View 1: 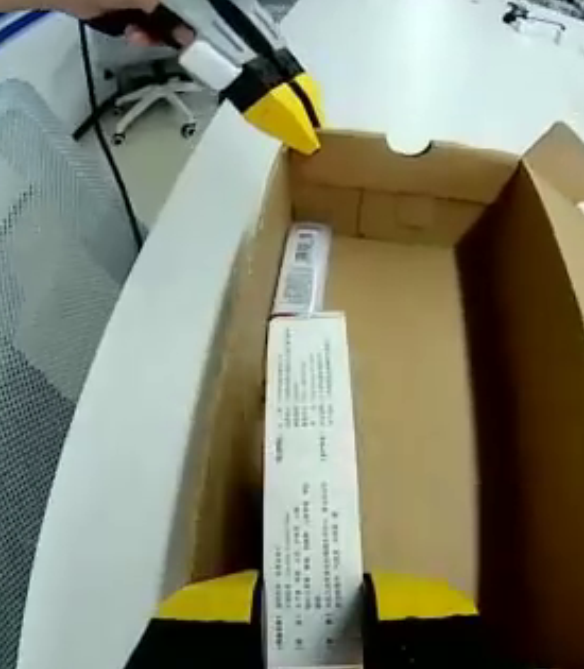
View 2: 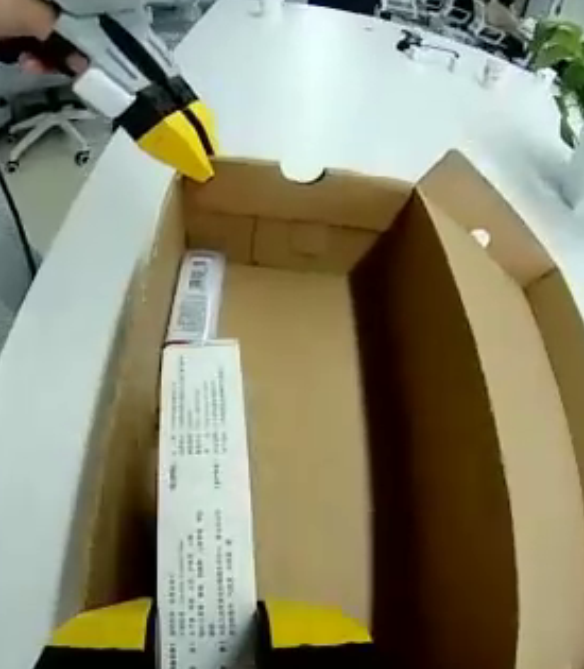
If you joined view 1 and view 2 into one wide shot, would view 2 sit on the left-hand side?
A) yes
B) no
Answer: B
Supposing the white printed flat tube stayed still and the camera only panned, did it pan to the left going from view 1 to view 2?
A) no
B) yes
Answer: A
